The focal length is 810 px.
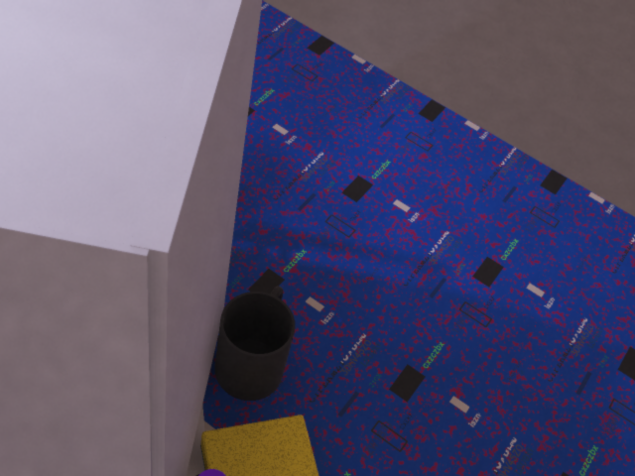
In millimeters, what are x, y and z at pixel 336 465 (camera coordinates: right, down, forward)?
(22, 254, 909)

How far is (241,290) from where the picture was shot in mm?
1026

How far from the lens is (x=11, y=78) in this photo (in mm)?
405

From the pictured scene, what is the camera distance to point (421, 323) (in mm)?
1039

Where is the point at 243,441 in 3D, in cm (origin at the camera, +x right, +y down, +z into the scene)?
(-7.9, 21.9, 87.1)

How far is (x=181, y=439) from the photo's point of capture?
682 millimetres

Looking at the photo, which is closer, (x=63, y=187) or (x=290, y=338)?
(x=63, y=187)

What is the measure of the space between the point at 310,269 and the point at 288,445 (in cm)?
26.1

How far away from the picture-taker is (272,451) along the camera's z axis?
87.0 centimetres

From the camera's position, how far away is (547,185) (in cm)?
121.8

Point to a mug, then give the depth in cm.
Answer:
(255, 334), 97.1 cm

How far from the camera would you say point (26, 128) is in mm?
388

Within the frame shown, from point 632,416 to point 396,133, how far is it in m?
0.51

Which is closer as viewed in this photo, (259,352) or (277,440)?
(277,440)

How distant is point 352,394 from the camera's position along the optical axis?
965 millimetres

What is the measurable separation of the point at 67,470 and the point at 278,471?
318 mm

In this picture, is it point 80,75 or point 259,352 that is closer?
point 80,75

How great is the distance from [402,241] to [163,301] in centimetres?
74.7
